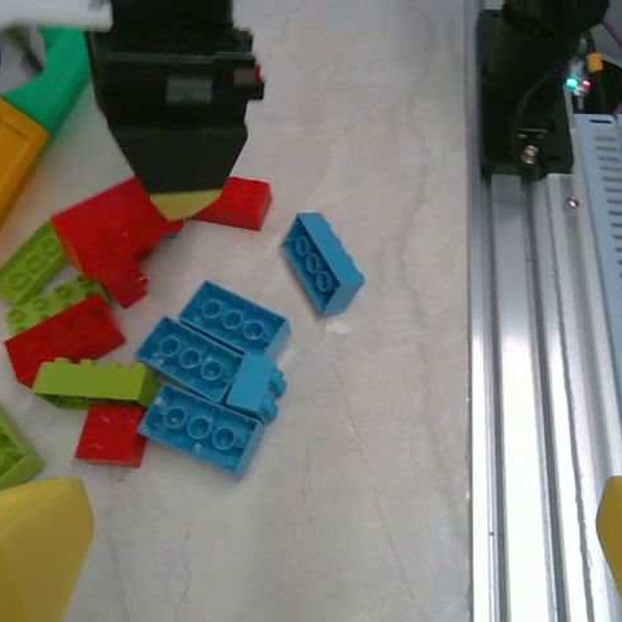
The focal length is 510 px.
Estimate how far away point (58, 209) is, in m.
0.392
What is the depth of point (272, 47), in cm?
47.8
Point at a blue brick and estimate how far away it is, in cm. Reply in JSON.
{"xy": [331, 279], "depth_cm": 32.3}
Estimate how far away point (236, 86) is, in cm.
20.7
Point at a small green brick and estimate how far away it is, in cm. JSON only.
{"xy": [38, 259], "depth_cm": 36.2}
